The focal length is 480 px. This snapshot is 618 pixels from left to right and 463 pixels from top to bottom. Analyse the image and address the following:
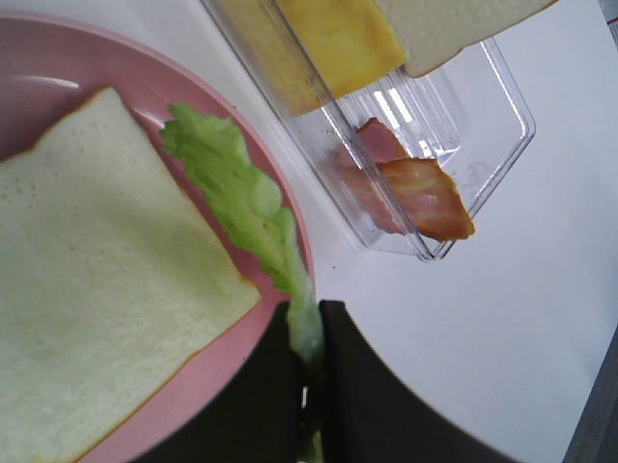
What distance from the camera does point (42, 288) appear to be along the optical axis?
0.533 feet

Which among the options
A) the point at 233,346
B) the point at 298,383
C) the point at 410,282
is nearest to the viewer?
the point at 298,383

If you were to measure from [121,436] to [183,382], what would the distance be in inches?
1.22

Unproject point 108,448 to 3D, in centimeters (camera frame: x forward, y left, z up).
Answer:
(19.3, 8.0, -9.5)

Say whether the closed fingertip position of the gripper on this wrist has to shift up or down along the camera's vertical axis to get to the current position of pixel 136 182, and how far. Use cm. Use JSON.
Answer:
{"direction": "up", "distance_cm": 4.2}

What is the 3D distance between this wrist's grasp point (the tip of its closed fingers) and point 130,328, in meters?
0.09

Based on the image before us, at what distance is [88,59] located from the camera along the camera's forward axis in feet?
0.62

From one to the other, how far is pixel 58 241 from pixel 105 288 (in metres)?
0.02

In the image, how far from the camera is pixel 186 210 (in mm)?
195

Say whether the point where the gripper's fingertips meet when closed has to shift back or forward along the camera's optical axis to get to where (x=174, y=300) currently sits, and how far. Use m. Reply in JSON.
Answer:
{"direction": "forward", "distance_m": 0.066}

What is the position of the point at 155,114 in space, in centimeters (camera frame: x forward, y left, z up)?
(20.7, 6.5, 4.2)

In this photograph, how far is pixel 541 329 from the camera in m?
0.38

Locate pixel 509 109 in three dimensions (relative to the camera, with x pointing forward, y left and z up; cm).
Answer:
(30.7, -12.9, 6.5)

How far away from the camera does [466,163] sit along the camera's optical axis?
315mm

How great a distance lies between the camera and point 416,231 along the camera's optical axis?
232 mm

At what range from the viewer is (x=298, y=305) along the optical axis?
4.31 inches

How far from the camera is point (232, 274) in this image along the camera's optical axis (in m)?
0.20

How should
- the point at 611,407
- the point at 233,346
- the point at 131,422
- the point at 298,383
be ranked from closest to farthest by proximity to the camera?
1. the point at 298,383
2. the point at 131,422
3. the point at 233,346
4. the point at 611,407

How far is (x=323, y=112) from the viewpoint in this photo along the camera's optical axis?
22.1 centimetres

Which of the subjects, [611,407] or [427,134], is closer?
[427,134]

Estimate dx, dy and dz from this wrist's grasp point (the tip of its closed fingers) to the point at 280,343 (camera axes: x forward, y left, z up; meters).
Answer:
(-0.027, 0.005, 0.005)

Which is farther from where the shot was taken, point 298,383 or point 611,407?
point 611,407

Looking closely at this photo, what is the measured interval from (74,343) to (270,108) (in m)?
0.15

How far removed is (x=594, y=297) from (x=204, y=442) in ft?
1.49

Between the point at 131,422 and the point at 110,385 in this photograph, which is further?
the point at 131,422

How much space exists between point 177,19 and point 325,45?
0.08m
